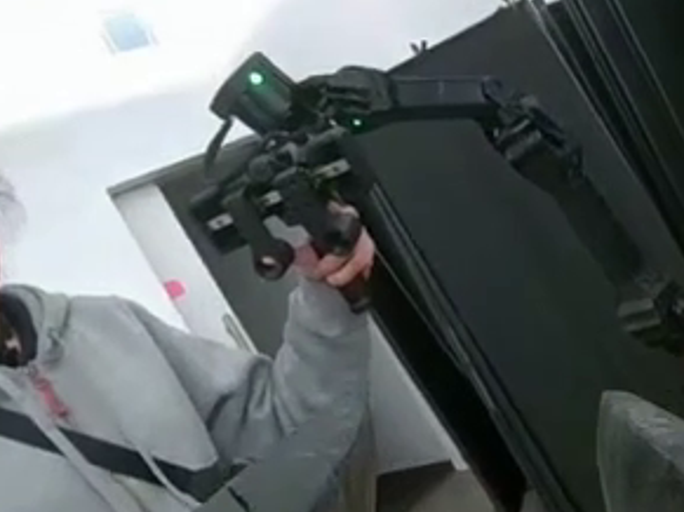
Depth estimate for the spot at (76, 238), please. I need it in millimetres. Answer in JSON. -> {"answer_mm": 3371}
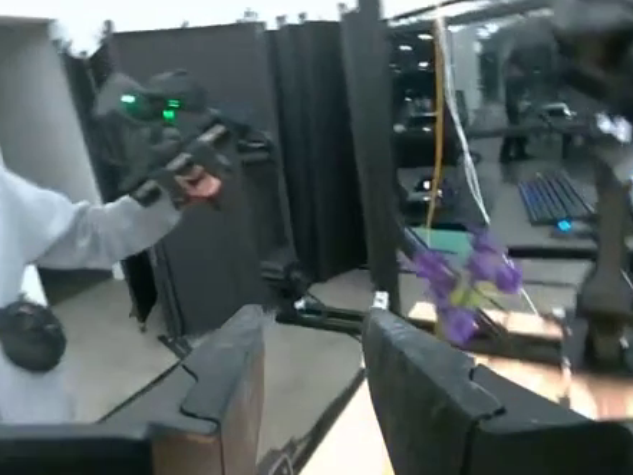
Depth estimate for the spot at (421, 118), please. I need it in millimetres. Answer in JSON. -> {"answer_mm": 3457}
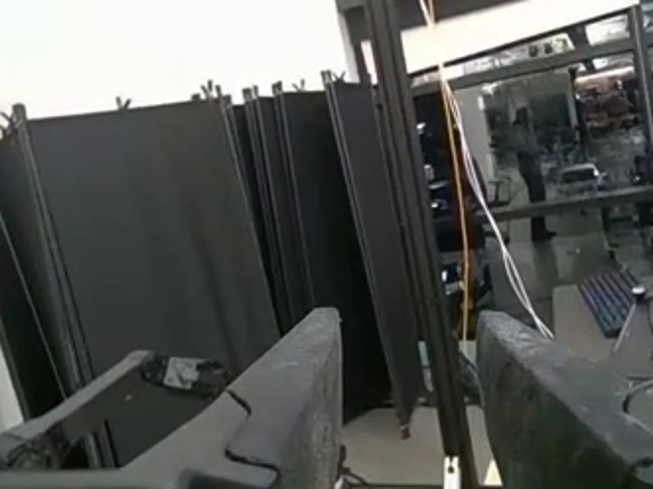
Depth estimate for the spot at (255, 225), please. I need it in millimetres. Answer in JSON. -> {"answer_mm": 2938}
